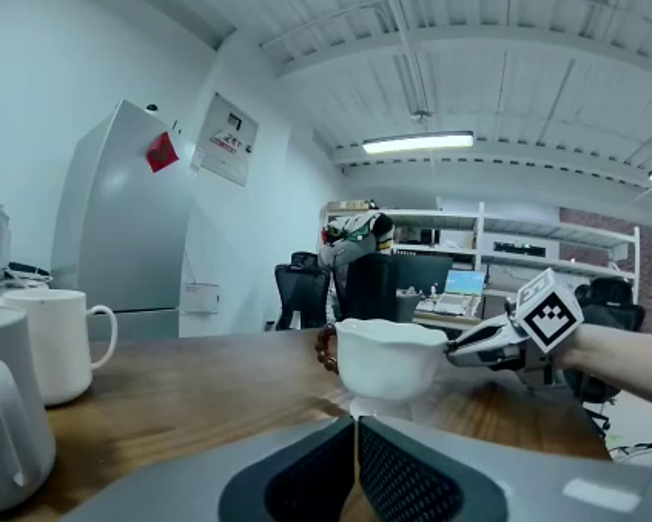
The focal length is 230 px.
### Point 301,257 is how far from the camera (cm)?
176.3 centimetres, roughly.

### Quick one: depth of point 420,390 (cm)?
16.6 centimetres, roughly.

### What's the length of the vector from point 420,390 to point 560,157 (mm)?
About 3425 millimetres.

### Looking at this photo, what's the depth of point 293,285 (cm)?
It's roughly 171.4 centimetres from the lens.

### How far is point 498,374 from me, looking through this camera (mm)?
Depth: 309 millimetres.

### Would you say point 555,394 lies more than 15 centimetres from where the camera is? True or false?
true

